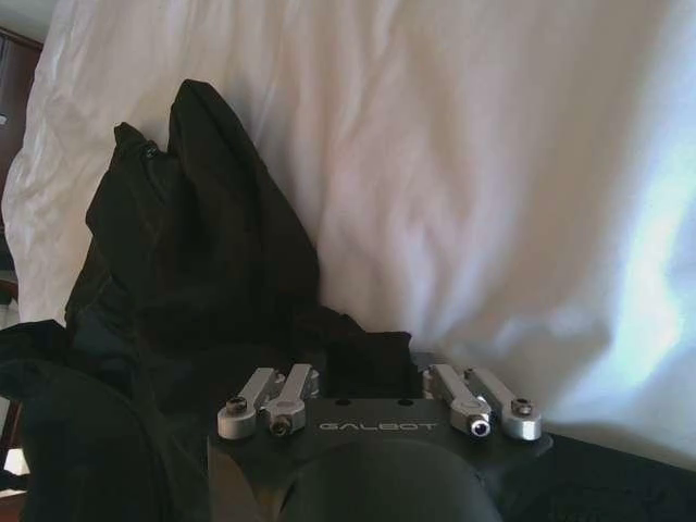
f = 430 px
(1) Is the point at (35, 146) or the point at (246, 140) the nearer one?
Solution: The point at (246, 140)
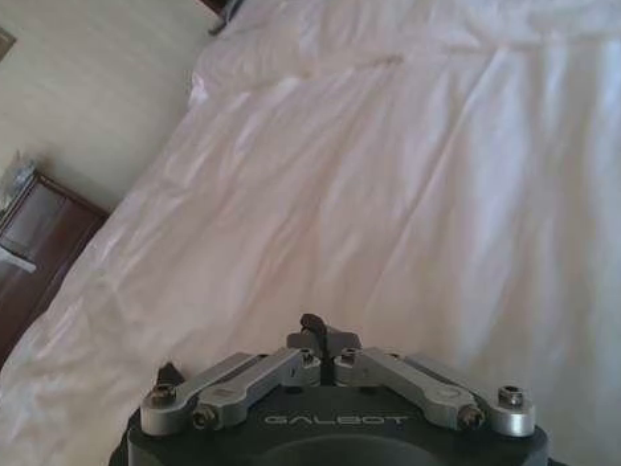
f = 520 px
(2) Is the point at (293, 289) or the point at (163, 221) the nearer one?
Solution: The point at (293, 289)
